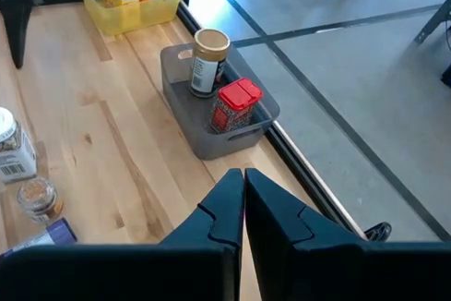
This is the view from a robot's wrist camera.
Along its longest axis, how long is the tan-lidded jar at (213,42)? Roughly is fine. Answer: 5 inches.
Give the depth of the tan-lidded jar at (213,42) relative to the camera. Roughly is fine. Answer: 19 inches.
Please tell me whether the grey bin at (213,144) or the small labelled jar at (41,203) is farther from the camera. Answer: The grey bin.
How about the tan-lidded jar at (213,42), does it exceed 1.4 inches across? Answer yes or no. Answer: Yes.
